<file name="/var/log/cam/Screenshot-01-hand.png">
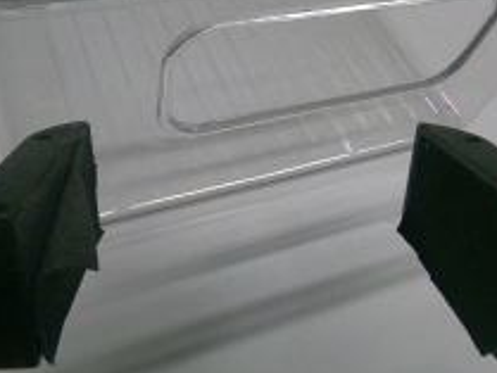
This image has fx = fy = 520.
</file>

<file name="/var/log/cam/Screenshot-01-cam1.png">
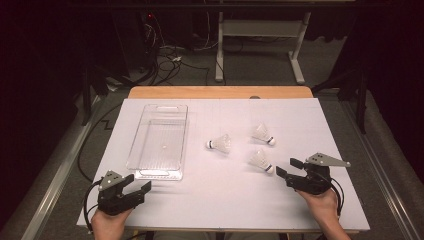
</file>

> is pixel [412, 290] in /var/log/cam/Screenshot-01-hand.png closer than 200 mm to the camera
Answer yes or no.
yes
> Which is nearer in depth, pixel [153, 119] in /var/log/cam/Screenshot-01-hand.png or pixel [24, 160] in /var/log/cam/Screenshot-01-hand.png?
pixel [24, 160] in /var/log/cam/Screenshot-01-hand.png
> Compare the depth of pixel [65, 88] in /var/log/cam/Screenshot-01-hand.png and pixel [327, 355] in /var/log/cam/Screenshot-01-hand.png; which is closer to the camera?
pixel [65, 88] in /var/log/cam/Screenshot-01-hand.png
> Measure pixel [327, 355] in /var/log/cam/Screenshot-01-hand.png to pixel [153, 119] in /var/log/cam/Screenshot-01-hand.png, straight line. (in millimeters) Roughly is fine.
79
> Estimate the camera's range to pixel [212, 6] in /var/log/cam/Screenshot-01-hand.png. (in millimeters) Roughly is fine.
91
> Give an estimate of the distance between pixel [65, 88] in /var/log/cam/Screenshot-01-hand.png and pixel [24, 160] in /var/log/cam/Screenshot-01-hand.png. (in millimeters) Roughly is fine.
18
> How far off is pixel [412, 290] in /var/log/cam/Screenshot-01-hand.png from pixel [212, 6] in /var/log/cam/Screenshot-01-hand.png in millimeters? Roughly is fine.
107
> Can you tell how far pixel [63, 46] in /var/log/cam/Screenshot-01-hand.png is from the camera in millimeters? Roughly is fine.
85
